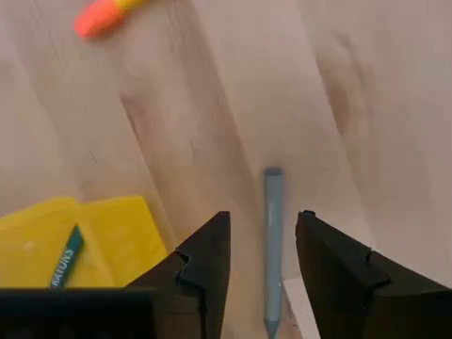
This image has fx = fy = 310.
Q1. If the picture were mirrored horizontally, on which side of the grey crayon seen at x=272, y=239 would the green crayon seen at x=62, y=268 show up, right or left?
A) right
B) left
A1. A) right

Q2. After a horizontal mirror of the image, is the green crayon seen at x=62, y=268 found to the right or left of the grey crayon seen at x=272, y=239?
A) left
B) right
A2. B) right

